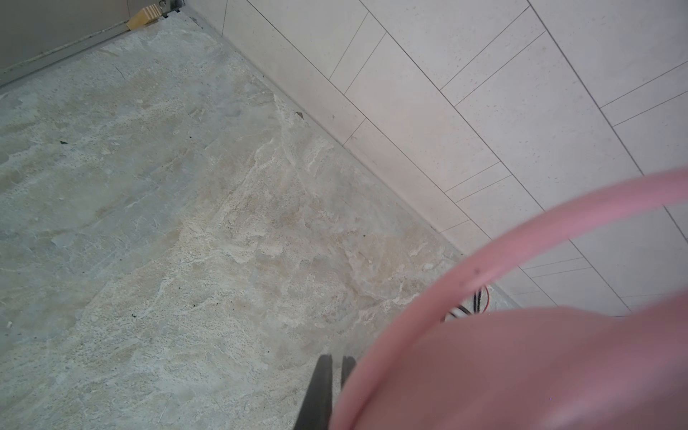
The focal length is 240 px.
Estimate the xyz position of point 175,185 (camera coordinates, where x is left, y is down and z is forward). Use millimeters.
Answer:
(214, -55, 328)

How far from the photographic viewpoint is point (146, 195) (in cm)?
30.7

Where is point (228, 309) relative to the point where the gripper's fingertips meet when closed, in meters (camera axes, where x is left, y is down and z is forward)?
(0.136, 0.047, 0.221)

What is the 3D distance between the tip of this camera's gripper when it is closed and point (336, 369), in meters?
0.31

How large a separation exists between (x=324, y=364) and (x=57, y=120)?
0.41m

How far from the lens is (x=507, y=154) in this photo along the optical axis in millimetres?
439

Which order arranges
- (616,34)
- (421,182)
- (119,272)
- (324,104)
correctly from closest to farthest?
(119,272) < (616,34) < (324,104) < (421,182)

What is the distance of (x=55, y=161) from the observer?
0.27 meters

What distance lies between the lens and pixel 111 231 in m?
0.28

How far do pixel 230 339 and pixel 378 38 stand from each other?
46.9cm

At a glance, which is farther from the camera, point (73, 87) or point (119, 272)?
point (73, 87)

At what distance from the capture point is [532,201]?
48.5cm

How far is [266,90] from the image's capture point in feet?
1.52

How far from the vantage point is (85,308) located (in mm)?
248

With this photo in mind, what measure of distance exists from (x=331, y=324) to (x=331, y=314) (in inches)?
0.54

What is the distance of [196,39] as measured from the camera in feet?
1.37

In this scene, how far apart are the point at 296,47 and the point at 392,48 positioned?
0.17 metres

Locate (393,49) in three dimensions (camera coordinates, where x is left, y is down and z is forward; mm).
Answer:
(-99, -269, 386)

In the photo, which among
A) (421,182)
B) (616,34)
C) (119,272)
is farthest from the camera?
(421,182)

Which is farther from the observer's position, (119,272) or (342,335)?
(342,335)

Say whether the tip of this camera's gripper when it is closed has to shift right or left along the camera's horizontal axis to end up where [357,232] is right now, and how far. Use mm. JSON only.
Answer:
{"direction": "right", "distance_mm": 50}

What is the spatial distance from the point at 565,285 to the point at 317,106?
734mm

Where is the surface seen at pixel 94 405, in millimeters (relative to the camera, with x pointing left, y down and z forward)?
(230, 159, 230)

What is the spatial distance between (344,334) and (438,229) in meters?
0.39

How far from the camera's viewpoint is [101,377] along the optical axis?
239 millimetres

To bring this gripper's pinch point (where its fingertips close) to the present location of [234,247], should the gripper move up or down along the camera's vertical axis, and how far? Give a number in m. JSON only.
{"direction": "up", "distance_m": 0.026}
